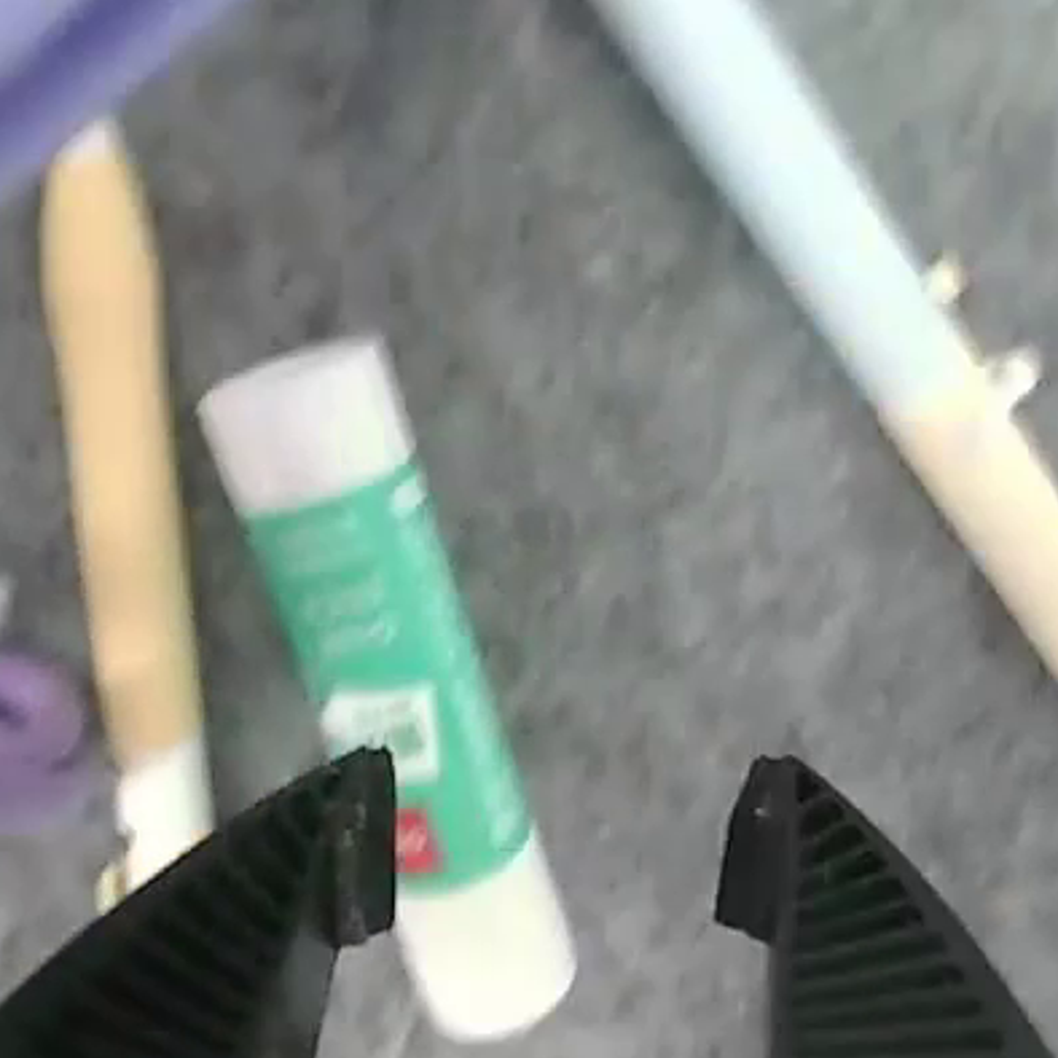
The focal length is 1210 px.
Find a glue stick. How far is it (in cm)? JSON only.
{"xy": [374, 659], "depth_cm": 14.0}
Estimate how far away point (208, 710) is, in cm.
14.9
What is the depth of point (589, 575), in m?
0.15
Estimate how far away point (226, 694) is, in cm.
14.9
